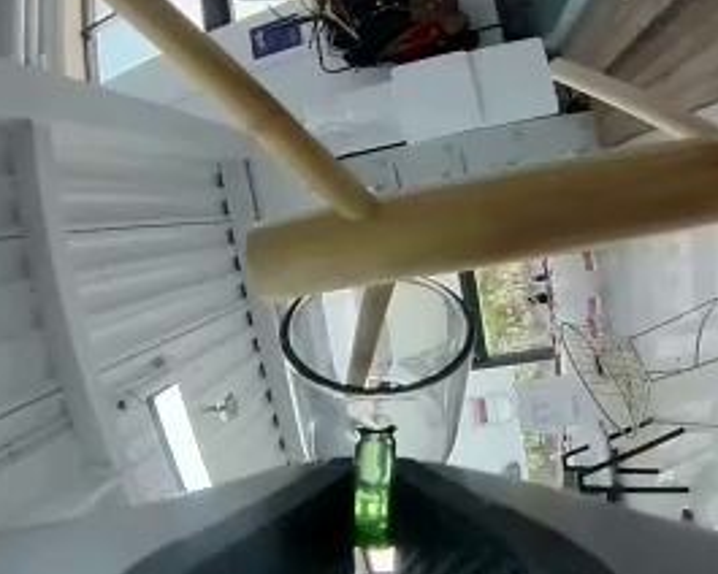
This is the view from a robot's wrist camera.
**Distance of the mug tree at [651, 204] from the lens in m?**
0.07

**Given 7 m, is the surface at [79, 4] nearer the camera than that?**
Yes

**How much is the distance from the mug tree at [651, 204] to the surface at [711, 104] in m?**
1.67

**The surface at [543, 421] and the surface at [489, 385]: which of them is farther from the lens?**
surface at [489, 385]

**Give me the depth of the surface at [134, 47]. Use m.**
3.76

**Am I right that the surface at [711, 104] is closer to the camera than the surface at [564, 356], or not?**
Yes

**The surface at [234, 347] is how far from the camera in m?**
3.20

